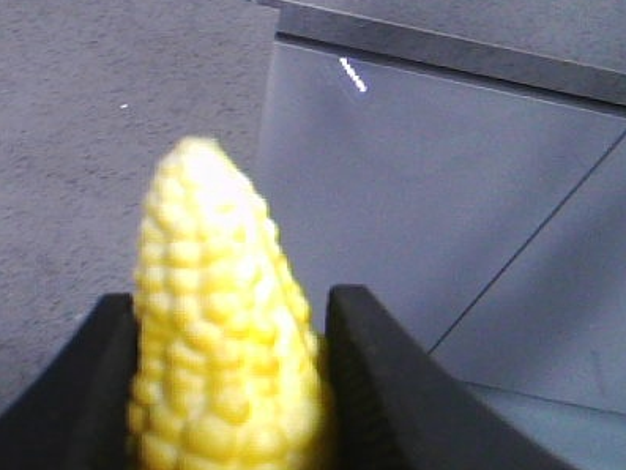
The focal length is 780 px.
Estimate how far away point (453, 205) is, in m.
0.954
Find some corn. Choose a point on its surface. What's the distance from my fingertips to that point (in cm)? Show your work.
Where the fingertips would meet: pixel (234, 338), depth ≈ 12.0 cm
Corn: pixel (234, 440), depth ≈ 8.6 cm
Forward = object depth - fingertip depth = 8.6 - 12.0 = -3.4 cm
Right of the fingertips ≈ 0.0 cm
Down from the fingertips ≈ 0.2 cm
Total distance = √(forward² + right² + down²) = √((-3.4)² + 0.0² + 0.2²) = 3.4 cm
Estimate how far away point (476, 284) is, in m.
1.081
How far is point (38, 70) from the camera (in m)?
0.633
